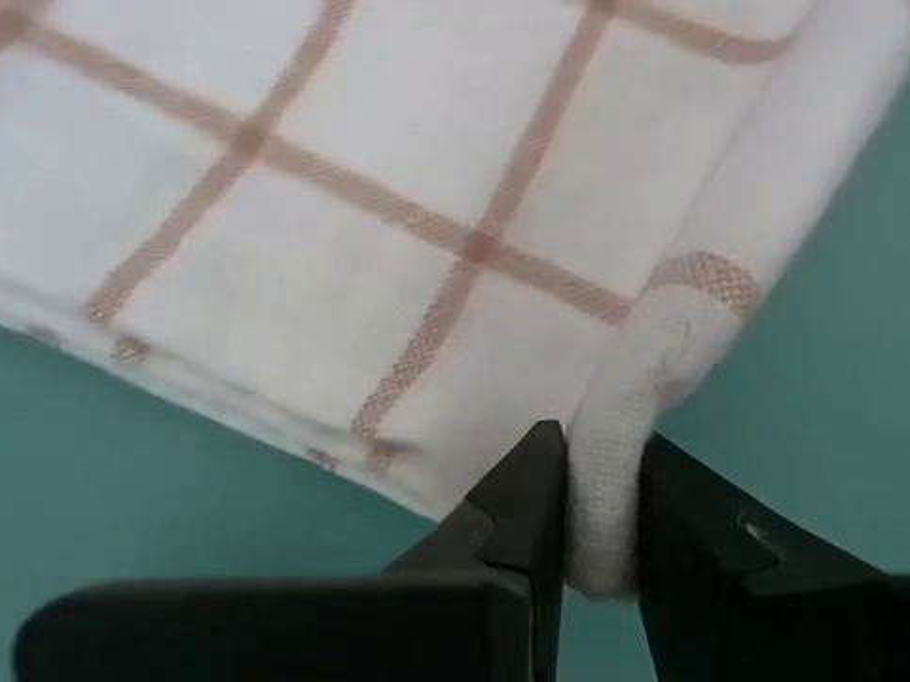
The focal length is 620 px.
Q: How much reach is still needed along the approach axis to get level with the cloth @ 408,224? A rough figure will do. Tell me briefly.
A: Roughly 54mm.
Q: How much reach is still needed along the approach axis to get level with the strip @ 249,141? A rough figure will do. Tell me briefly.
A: Roughly 58mm.
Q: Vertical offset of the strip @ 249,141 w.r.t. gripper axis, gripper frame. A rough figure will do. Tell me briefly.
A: Should be 52mm up.
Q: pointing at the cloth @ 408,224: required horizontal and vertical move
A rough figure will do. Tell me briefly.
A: You'd go 41mm to the left and 33mm up.
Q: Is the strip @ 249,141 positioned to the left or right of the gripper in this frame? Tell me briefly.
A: Left for the strip @ 249,141.
